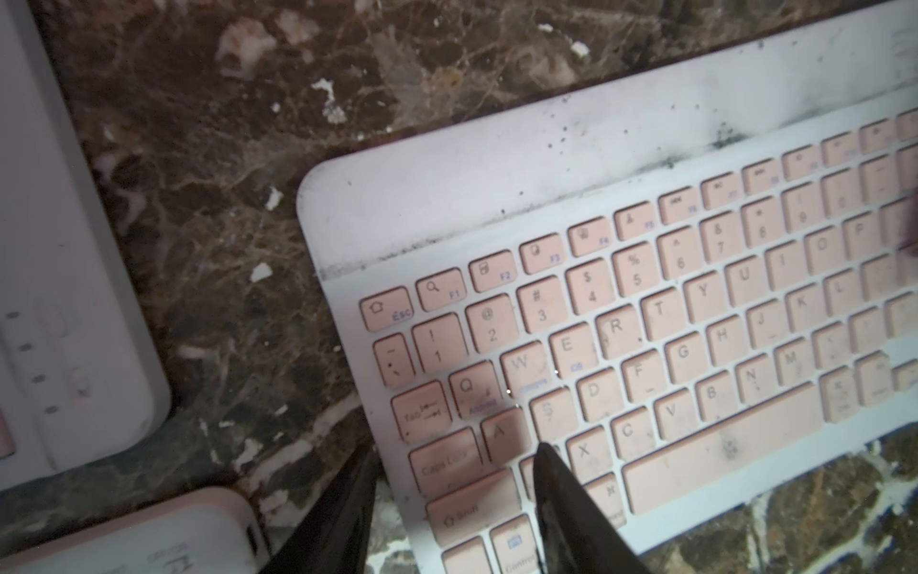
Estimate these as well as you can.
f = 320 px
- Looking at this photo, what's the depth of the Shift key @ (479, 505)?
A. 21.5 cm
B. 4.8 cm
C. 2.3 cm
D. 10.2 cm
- D.
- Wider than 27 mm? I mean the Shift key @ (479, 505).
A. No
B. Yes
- A.
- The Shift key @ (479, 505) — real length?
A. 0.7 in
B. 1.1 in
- B.
